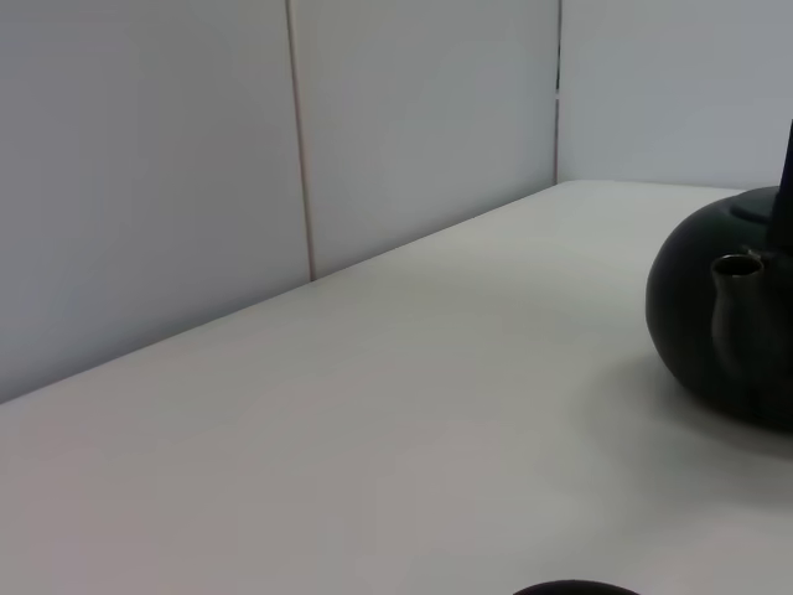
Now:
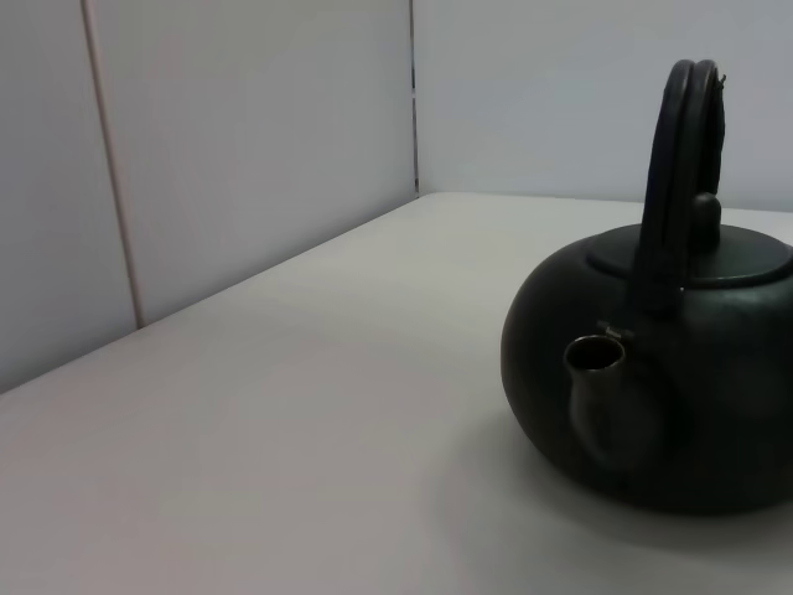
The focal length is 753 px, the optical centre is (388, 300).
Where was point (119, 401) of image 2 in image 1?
[305, 331]
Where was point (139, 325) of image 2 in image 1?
[312, 278]
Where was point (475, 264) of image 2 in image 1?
[614, 241]
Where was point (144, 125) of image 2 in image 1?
[328, 104]
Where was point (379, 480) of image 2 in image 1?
[532, 398]
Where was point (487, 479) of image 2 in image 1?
[628, 403]
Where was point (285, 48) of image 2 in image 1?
[446, 40]
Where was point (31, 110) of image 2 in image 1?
[245, 87]
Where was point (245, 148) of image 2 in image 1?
[407, 128]
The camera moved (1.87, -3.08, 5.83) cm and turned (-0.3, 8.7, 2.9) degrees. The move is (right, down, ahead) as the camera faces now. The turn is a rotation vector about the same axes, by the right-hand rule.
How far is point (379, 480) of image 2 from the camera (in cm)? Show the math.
In image 1: (532, 398)
Lens distortion: small
With the camera's turn undone = (532, 398) rotated by (0.3, -8.7, -2.9) degrees = (421, 388)
Disparity in y = 388 − 480 = -92 px
Pixels from centre = 388 − 300 = 88 px
Depth = (focal length × move down − pixels from centre × move ahead) / disparity = (753 × (-3.08) − 88 × 5.83) / (-92) = (-2319.24 − 513.04) / (-92) = -2832.28 / (-92) = 30.8 cm
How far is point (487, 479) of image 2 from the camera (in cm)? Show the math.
In image 1: (628, 403)
Lens distortion: small
With the camera's turn undone = (628, 403) rotated by (0.3, -8.7, -2.9) degrees = (511, 386)
Disparity in y = 386 − 479 = -93 px
Pixels from centre = 386 − 300 = 86 px
Depth = (focal length × move down − pixels from centre × move ahead) / disparity = (753 × (-3.08) − 86 × 5.83) / (-93) = (-2319.24 − 501.38) / (-93) = -2820.62 / (-93) = 30.3 cm
